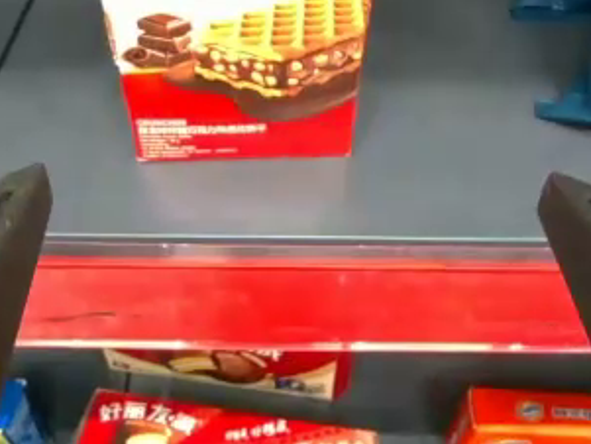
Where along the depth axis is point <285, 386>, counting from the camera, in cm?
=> 62.0 cm
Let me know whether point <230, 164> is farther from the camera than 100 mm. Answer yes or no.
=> Yes
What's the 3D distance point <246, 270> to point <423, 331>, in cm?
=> 7.5 cm
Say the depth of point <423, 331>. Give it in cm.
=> 26.0 cm
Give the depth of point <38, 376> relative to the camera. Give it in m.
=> 0.625 m
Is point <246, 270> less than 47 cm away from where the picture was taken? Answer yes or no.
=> Yes
